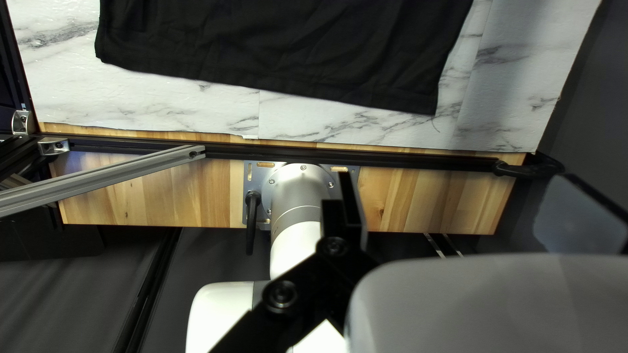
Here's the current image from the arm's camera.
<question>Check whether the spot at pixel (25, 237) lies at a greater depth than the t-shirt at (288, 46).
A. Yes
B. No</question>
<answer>A</answer>
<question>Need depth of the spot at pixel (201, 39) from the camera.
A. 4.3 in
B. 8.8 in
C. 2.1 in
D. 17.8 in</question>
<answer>D</answer>
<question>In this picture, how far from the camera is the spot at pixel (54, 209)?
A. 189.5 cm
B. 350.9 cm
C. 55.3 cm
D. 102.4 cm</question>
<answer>C</answer>
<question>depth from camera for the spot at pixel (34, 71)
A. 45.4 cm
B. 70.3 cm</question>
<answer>A</answer>
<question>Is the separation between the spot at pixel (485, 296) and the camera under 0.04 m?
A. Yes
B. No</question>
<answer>B</answer>
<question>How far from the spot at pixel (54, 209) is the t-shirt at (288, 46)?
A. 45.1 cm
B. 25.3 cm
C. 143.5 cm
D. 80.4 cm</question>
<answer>A</answer>
